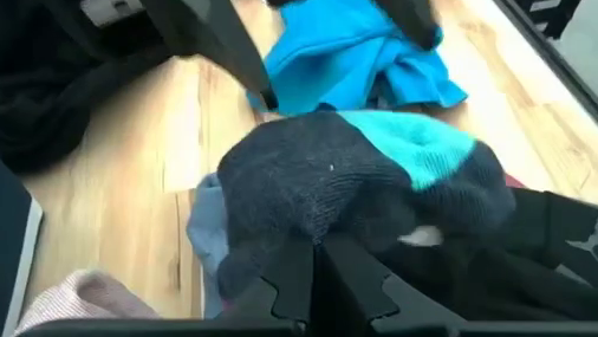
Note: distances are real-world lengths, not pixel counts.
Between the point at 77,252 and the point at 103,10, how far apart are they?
0.241m

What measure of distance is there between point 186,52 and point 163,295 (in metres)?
0.205

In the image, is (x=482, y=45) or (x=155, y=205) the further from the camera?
(x=482, y=45)

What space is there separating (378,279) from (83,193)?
360 mm

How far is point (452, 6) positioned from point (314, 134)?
43.2 centimetres

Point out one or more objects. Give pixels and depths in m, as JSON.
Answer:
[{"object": "dark sock", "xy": [362, 186], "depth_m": 0.111}]

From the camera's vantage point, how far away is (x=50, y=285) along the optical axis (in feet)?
0.994

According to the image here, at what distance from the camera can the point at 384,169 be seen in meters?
0.115

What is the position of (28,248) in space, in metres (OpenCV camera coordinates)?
(-0.226, 0.067, 0.307)

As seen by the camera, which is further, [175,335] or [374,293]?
[374,293]

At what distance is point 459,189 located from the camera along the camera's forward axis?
4.93 inches

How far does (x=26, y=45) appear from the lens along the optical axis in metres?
0.365

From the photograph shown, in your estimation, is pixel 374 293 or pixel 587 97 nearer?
pixel 374 293

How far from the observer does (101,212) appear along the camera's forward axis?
0.341 m

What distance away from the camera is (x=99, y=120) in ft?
1.347

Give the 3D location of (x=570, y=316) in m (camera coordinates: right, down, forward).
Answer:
(0.137, 0.075, 0.196)

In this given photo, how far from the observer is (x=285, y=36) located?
37.9 centimetres

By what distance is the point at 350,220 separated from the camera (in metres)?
0.109
